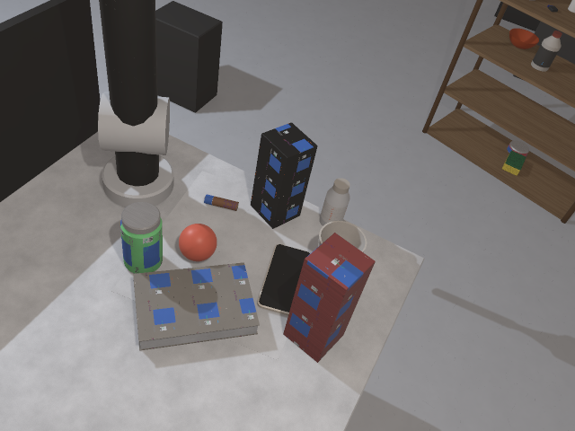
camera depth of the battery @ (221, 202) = 108 cm.
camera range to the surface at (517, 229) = 211 cm.
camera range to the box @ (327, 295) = 78 cm.
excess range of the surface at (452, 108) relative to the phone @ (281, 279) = 162 cm.
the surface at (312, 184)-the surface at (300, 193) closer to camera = The surface at (300, 193).
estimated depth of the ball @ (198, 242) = 95 cm.
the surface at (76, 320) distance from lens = 88 cm.
